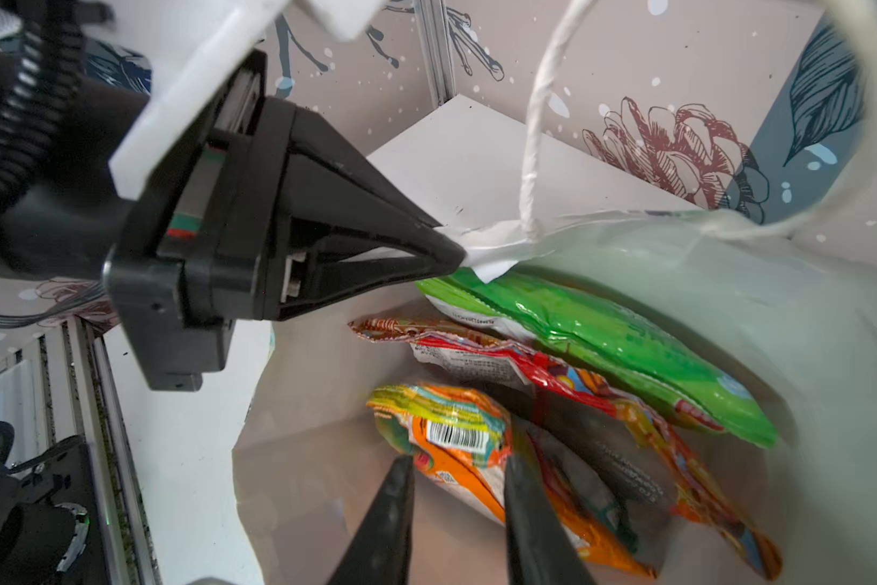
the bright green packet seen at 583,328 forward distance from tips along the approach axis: 8 cm.
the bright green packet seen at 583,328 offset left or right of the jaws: 6 cm to the right.
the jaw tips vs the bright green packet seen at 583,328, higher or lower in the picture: Lower.
